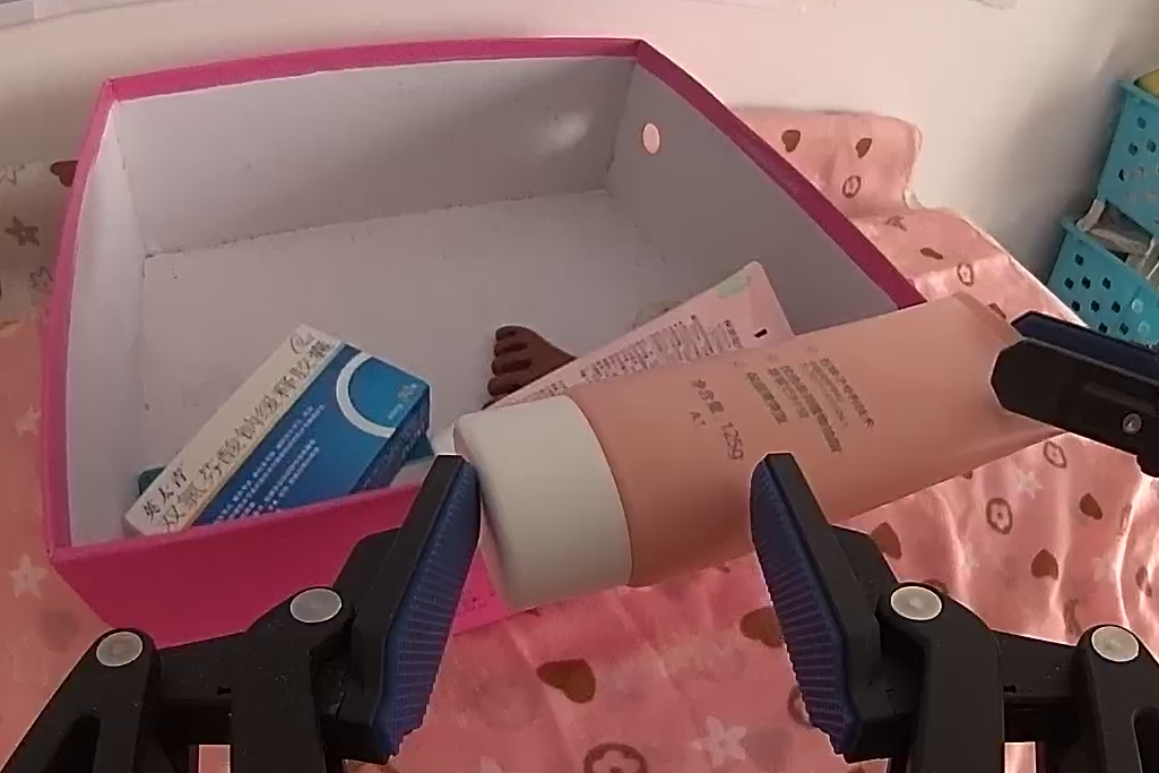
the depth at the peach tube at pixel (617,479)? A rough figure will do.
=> 12 cm
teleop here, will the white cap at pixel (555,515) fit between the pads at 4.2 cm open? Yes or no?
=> Yes
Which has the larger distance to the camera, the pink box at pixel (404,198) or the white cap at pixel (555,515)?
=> The pink box
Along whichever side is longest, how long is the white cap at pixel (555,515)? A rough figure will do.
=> 4 cm
